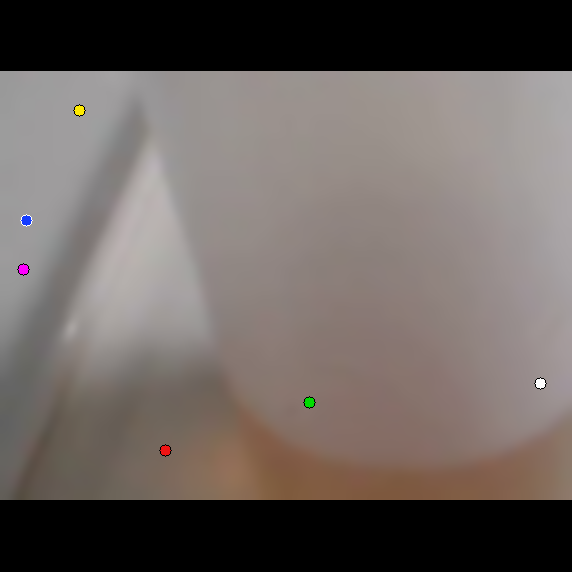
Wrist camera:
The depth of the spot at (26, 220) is 301 mm.
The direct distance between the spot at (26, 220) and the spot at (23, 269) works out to 19 mm.
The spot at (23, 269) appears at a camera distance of 288 mm.
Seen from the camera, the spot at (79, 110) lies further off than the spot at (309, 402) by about 166 mm.
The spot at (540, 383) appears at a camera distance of 165 mm.
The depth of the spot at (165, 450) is 245 mm.
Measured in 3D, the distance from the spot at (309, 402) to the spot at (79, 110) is 194 mm.
